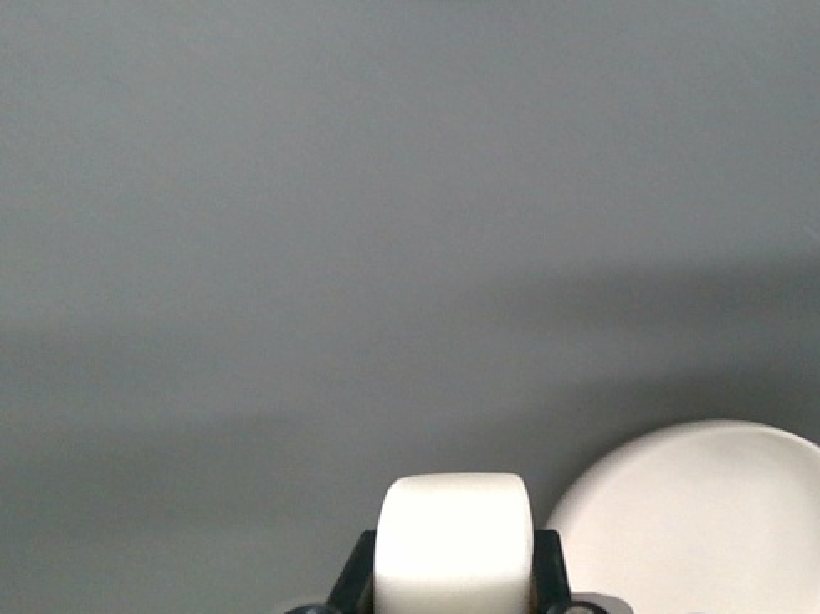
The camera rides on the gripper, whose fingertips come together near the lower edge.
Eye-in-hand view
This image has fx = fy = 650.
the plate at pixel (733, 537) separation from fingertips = 30.4 cm
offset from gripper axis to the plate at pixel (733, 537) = right: 15.9 cm, down: 8.1 cm
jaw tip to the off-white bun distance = 3.7 cm
